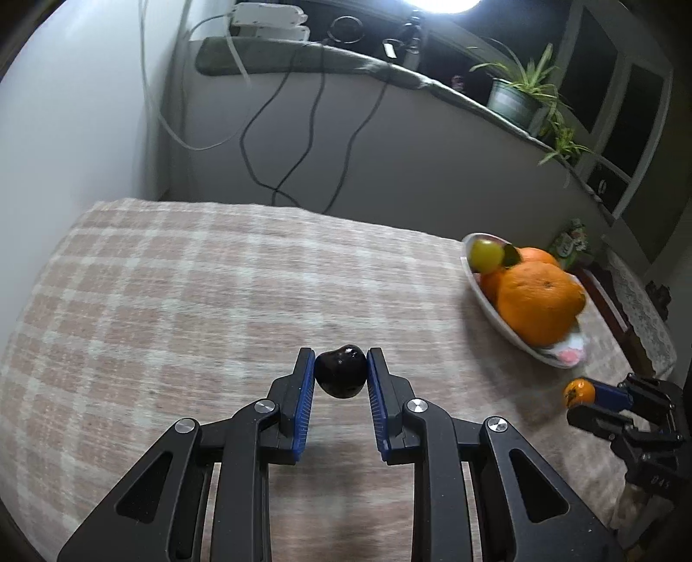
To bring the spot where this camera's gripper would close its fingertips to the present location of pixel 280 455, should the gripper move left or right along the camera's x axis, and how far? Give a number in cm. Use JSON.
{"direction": "left", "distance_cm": 1.8}

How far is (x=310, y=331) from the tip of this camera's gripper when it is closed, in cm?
4.2

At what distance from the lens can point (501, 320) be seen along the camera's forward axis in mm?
173

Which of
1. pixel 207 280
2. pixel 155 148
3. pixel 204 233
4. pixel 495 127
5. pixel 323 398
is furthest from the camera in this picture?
pixel 495 127

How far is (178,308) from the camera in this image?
149mm

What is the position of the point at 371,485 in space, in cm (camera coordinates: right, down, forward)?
(1.6, 10.2, 10.8)

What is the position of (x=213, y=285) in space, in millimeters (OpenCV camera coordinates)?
(-88, -1, 169)

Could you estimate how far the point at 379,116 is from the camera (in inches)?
16.51

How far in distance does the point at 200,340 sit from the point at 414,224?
22.93 inches

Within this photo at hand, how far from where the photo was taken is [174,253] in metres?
0.177

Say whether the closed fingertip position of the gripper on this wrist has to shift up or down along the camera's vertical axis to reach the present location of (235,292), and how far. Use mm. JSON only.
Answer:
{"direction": "up", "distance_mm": 32}

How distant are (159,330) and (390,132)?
49.8 cm

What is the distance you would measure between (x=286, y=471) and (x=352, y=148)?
1.676ft

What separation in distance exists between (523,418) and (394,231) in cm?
22.6

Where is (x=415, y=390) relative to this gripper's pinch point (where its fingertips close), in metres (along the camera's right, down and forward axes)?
(0.047, 0.030, 0.025)

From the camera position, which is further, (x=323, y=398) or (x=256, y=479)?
(x=323, y=398)

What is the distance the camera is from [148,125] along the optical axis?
11.43 inches

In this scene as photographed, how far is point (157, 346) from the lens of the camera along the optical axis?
5.02 inches

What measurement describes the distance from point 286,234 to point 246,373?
131 mm

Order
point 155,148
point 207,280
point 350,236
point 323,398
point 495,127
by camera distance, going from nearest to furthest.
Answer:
point 323,398 < point 207,280 < point 350,236 < point 155,148 < point 495,127

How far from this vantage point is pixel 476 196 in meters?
0.580

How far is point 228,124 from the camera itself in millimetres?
381

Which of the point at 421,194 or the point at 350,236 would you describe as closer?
the point at 350,236

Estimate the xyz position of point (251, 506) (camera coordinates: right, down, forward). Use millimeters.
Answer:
(-20, 47, 40)

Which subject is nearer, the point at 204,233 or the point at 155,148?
the point at 204,233

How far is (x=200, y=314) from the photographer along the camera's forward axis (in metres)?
0.152

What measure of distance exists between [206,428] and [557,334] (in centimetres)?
22.3
